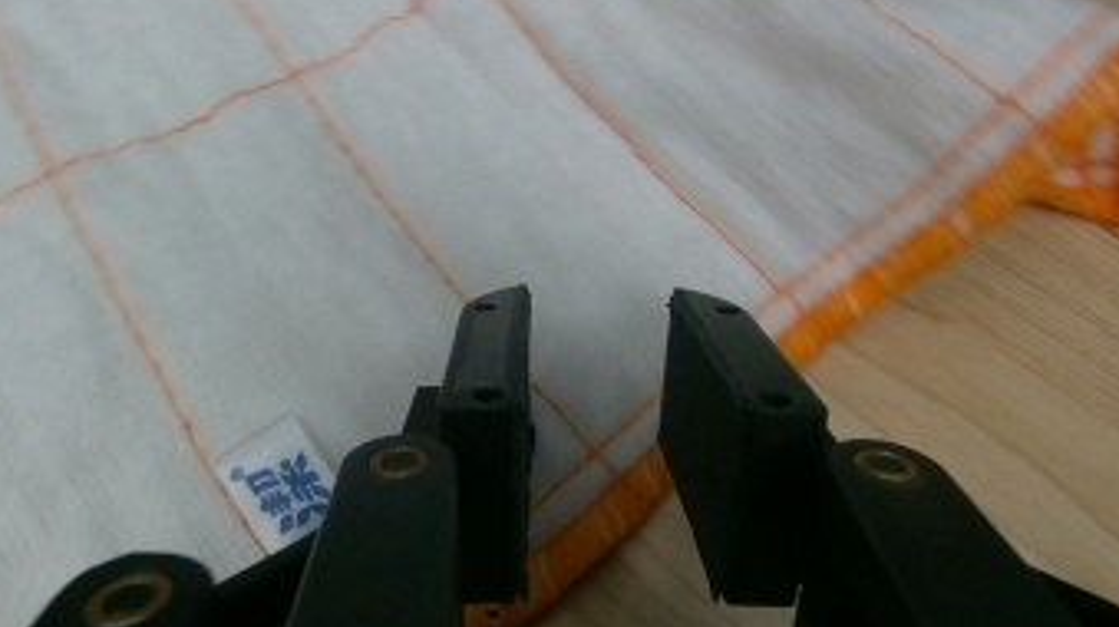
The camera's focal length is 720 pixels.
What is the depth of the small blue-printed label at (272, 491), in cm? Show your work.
Real span ~ 1.2 cm
Opposite edges: (243, 511), (322, 458)
Apparent span = sqrt((322 - 243)**2 + (511 - 458)**2) = 95 px
Depth = focal length * real span / apparent span = 720 * 1.2 / 95 = 9.1 cm
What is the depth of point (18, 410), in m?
0.09
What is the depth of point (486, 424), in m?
0.07
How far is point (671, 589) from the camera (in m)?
0.10
